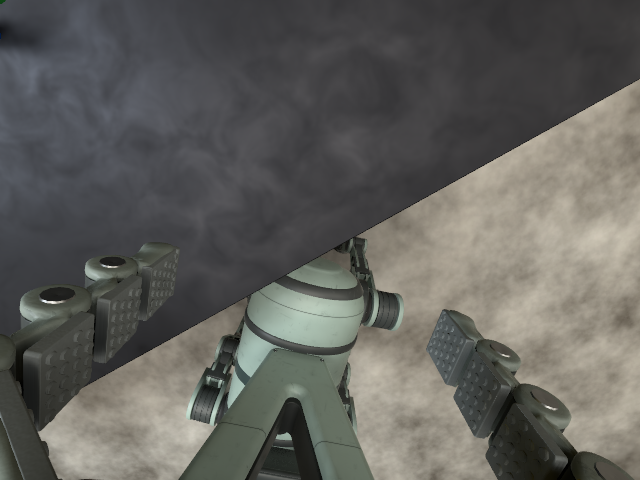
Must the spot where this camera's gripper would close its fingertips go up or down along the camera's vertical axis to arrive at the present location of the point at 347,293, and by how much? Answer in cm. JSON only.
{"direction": "down", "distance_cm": 8.4}

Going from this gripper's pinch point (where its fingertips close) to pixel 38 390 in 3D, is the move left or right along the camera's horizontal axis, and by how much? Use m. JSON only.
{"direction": "left", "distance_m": 0.057}

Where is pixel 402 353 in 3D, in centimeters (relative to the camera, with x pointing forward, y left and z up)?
(151.2, -37.6, -51.7)

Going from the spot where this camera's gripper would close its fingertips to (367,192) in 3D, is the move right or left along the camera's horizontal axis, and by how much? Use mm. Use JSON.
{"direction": "right", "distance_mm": 64}

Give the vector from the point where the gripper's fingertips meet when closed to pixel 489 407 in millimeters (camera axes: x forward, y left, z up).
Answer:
(-41, -59, -27)

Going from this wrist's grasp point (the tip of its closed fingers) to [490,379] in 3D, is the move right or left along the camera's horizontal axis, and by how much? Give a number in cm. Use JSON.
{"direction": "right", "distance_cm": 6.0}

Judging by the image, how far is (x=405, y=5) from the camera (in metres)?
0.36

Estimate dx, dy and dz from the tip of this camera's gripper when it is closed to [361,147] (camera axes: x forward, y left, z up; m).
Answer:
(0.255, -0.055, 0.139)

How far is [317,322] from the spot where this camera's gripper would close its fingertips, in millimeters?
540

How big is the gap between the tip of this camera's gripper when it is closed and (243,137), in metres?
0.30

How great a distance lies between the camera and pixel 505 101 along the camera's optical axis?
1.274ft

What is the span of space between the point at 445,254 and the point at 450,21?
111.3cm

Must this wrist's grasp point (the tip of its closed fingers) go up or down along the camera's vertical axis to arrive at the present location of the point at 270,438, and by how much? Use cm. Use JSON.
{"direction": "down", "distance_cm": 28.3}

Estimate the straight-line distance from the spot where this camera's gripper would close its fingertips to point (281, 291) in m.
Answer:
0.53

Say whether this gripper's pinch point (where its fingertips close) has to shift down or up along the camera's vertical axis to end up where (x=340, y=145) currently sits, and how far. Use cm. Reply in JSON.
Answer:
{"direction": "up", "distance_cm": 14.1}

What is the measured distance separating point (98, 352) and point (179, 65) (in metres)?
0.37

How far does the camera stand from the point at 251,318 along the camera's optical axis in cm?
71.5

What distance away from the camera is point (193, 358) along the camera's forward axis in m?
1.51

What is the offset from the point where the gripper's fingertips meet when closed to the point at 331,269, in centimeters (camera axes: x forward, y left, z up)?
(56.2, -2.9, -3.6)

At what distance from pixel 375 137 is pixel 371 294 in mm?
466
